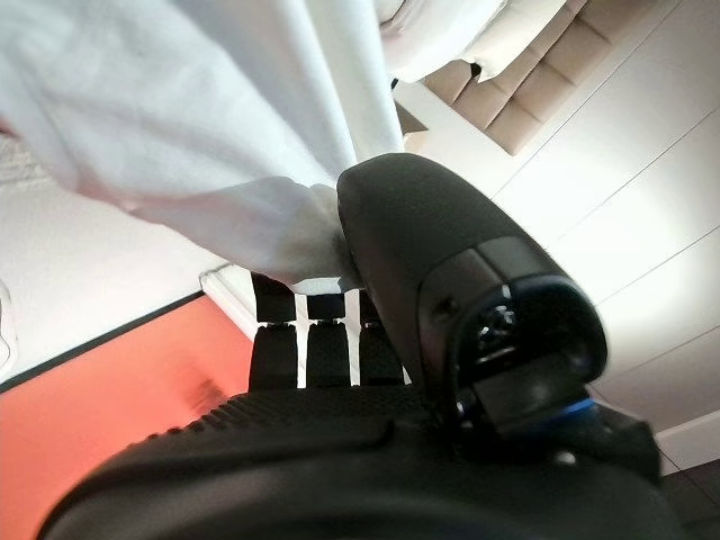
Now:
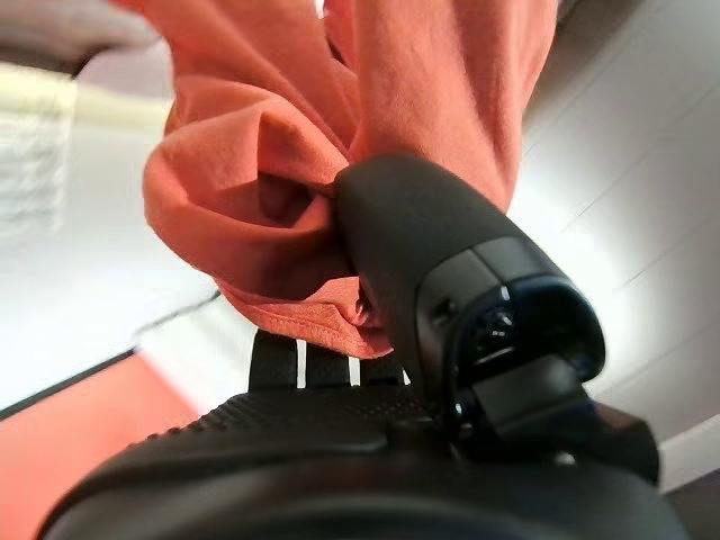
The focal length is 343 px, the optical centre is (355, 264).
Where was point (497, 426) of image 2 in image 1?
on the gripper
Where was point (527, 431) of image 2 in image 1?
on the gripper
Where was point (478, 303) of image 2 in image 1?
on the gripper
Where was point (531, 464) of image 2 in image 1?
on the gripper
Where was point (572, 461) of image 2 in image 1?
on the gripper
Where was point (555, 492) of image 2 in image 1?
on the gripper
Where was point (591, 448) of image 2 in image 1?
on the gripper
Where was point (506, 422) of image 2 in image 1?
on the gripper
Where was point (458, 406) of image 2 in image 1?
on the gripper
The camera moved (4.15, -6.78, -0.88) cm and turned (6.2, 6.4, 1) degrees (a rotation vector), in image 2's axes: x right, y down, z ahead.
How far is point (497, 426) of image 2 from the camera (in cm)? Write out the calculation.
Same point in image 1: it moves with the camera, so can't triangulate
Estimated depth ≈ 4.8 cm
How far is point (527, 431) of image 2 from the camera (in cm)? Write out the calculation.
Same point in image 1: it moves with the camera, so can't triangulate
Estimated depth ≈ 4.8 cm
